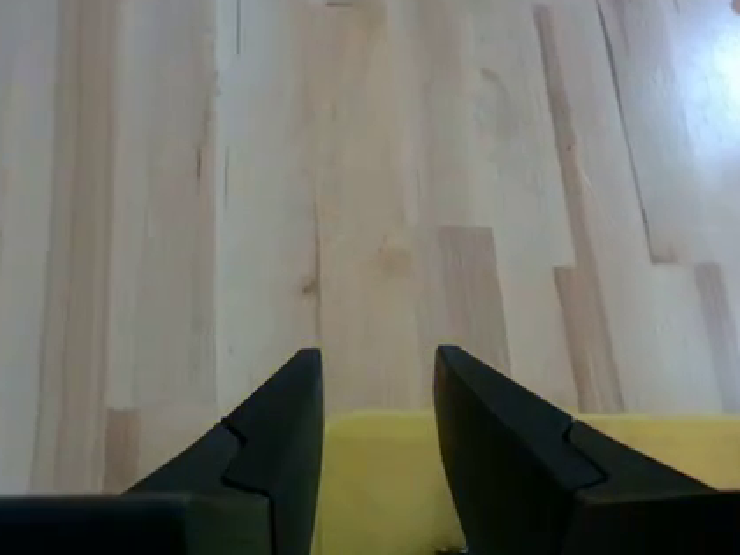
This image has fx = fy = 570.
- Camera-to-pixel 733,236 range (centimeters)?
= 32.5
- Say the depth of pixel 413,346. (Unit: centimeters)
= 26.3
- Of the two, pixel 593,487 and pixel 241,120, which is closest to the camera?
= pixel 593,487
- Guess how far pixel 660,188 is from the lens. (Unit: centimeters)
= 32.1
